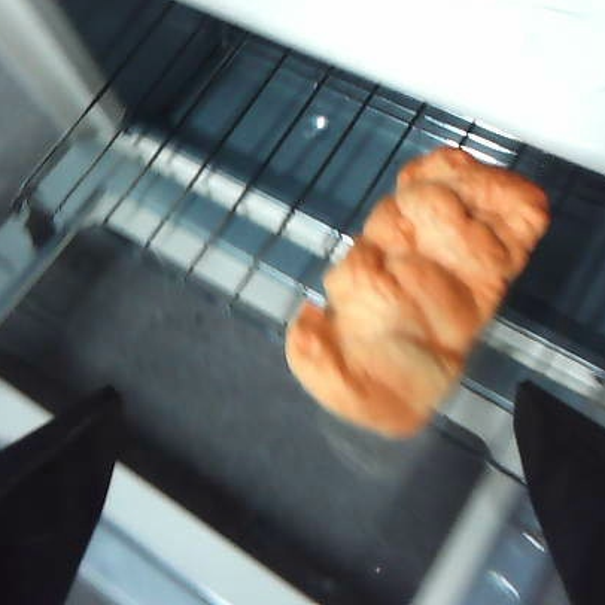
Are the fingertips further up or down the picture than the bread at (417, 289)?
Down.
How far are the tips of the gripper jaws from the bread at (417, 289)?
About 9.6 centimeters.
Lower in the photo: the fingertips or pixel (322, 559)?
Pixel (322, 559).
